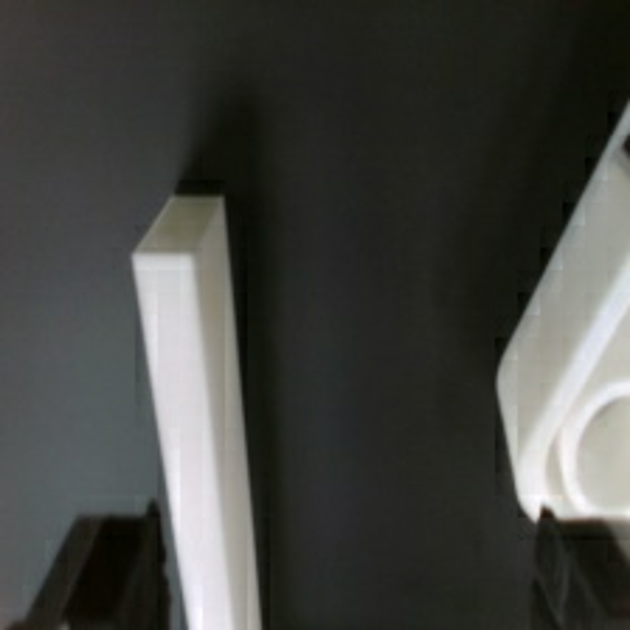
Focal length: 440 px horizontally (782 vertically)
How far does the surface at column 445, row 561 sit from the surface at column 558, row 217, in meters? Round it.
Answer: approx 0.10m
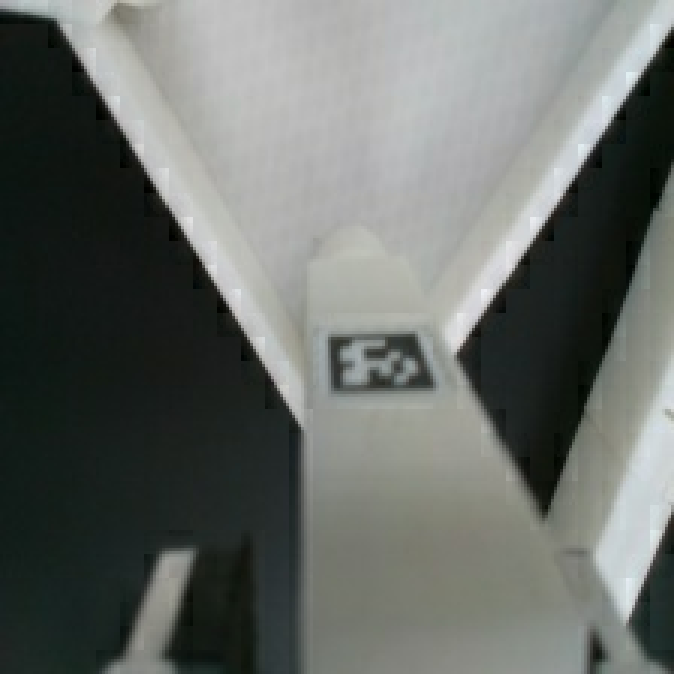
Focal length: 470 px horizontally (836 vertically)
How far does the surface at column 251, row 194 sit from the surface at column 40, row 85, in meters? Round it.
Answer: approx 0.07m
